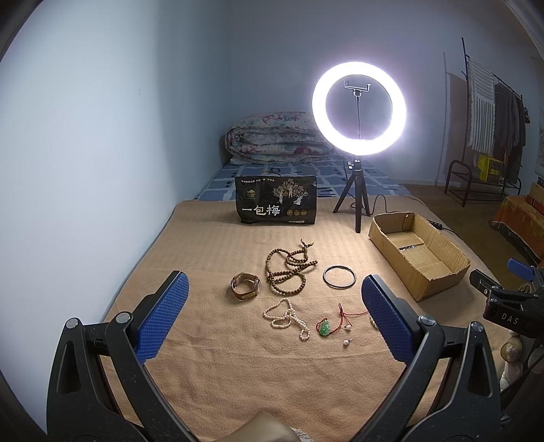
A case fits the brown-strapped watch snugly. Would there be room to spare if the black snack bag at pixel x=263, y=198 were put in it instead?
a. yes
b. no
b. no
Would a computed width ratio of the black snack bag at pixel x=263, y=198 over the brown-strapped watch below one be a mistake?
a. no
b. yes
b. yes
